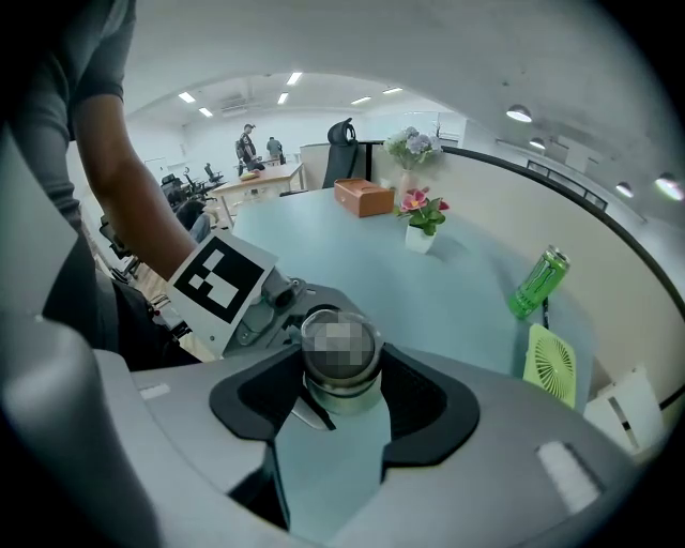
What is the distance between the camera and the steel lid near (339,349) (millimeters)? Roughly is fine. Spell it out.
Eighty-seven millimetres.
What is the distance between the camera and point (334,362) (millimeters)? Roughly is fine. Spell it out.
Eighty-three millimetres.
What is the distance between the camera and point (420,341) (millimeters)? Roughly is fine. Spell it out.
Two hundred nineteen millimetres.
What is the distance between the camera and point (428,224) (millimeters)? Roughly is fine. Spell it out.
Three hundred ten millimetres.
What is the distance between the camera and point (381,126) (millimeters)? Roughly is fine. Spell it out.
Three thousand nine hundred twenty-one millimetres.
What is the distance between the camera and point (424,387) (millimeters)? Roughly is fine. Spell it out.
Sixty-two millimetres.
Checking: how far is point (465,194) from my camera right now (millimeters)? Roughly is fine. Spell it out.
Five hundred eight millimetres.
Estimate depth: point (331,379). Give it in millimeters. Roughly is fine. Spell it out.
Ninety-seven millimetres.
